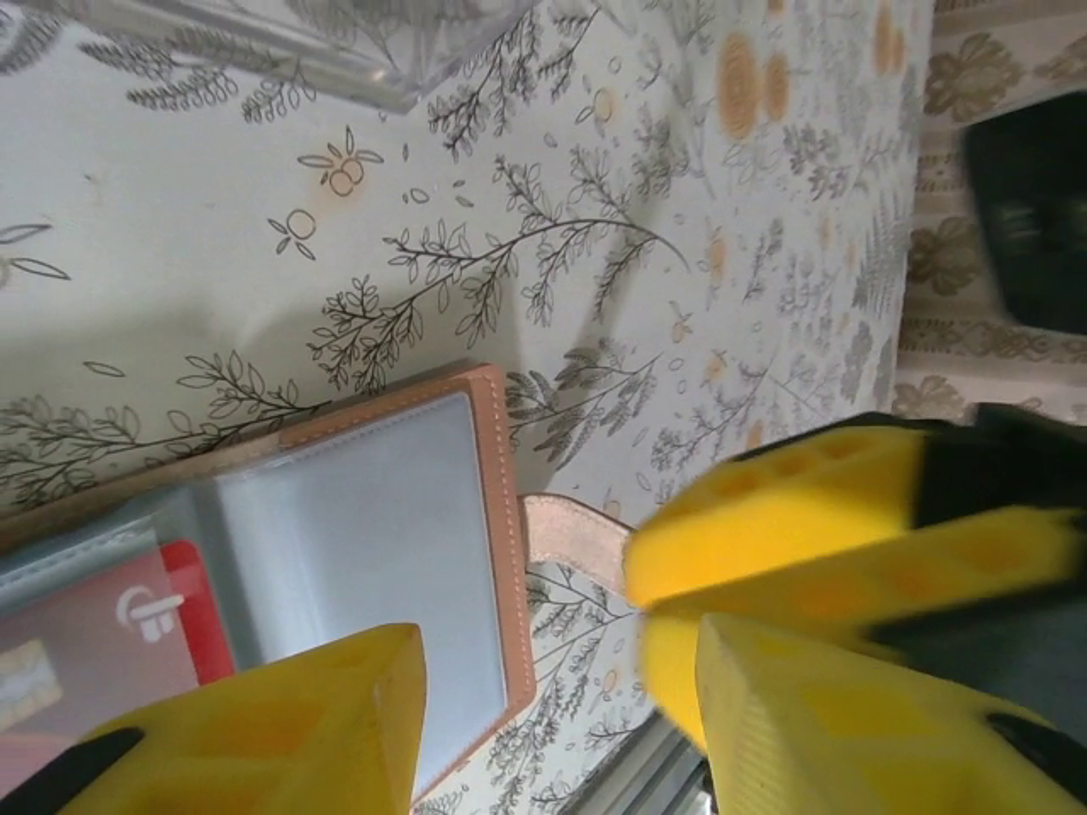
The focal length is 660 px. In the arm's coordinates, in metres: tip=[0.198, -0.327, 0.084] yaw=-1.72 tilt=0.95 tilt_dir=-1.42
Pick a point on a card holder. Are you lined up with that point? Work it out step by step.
Card holder: pixel (389, 579)
Spot straight below the gripper: (320, 551)
Error right in the image ≈ 0.015 m
Error up in the image ≈ -0.012 m
Image right, in the arm's axes = (cos(yaw), sin(yaw)) = (cos(-1.72), sin(-1.72)) = (-0.149, -0.989)
Image up, in the arm's axes = (-sin(yaw), cos(yaw)) = (0.989, -0.149)
Move = error right · image right + error up · image up = 0.015 · (-0.149, -0.989) + (-0.012) · (0.989, -0.149) = (-0.014, -0.013) m
New position = tip + move = (0.198, -0.327) + (-0.014, -0.013) = (0.184, -0.340) m
Length of the move = √((-0.014)² + (-0.013)²) = 0.019 m
Lined up (within 0.02 m)? 0.019 < 0.02, so yes
